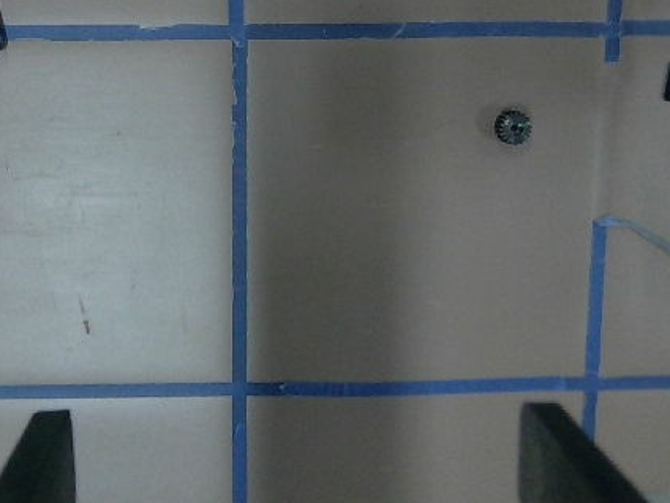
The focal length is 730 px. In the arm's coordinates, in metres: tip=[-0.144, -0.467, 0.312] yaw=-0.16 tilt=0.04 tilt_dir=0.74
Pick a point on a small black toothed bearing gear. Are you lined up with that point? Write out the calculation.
Small black toothed bearing gear: pixel (512, 127)
Where the gripper would land: (247, 203)
Error right in the picture ≈ 0.173 m
Error up in the picture ≈ 0.047 m
Picture right, in the arm's axes = (cos(yaw), sin(yaw)) = (cos(-0.16), sin(-0.16)) = (0.987, -0.159)
Picture up, in the arm's axes = (-sin(yaw), cos(yaw)) = (0.159, 0.987)
Move = error right * picture right + error up * picture up = 0.173 * (0.987, -0.159) + 0.047 * (0.159, 0.987) = (0.178, 0.019) m
Target = tip + move = (-0.144, -0.467) + (0.178, 0.019) = (0.034, -0.448) m
Distance to move = sqrt(0.178^2 + 0.019^2) = 0.179 m
Lined up (within 0.02 m)? 0.179 >= 0.02, so no
